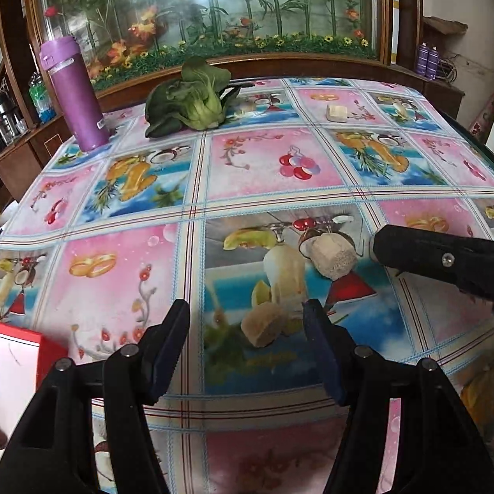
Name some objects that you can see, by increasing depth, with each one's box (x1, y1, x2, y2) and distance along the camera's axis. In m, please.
1. beige stone-like chunk: [309, 233, 358, 281]; 0.130 m
2. beige stone-like chunk: [241, 302, 288, 348]; 0.131 m
3. green leafy vegetable: [145, 56, 241, 138]; 0.253 m
4. beige stone-like chunk: [326, 104, 348, 123]; 0.277 m

